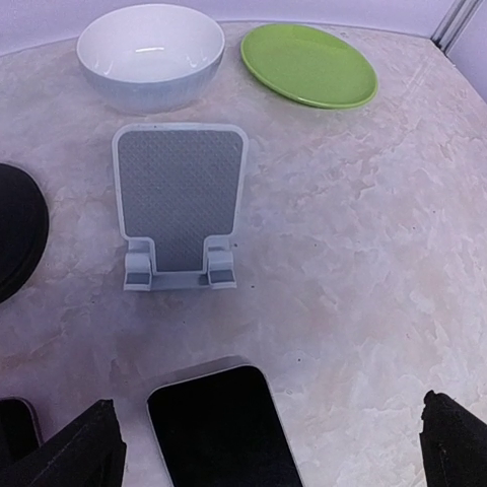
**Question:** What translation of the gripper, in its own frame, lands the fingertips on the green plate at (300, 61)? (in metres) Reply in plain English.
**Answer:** Shift 0.037 metres right, 0.109 metres up and 0.341 metres forward.

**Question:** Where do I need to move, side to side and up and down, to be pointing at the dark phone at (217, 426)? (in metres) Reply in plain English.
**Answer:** I'd say 0.028 metres left and 0.084 metres down.

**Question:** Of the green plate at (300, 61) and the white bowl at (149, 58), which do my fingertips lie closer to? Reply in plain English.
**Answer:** The white bowl sits closer.

